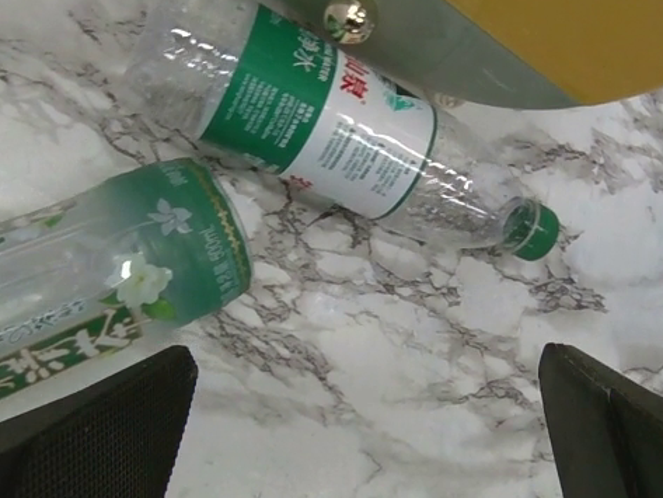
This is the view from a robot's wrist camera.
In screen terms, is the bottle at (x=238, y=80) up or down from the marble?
up

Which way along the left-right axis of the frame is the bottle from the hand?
left

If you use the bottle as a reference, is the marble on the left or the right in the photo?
right

